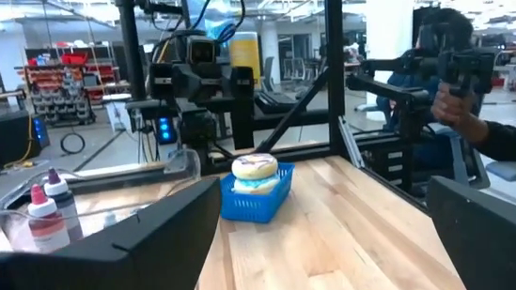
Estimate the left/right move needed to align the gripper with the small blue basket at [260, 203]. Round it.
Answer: It comes to 3 in to the left.
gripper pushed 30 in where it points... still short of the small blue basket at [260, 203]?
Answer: No.
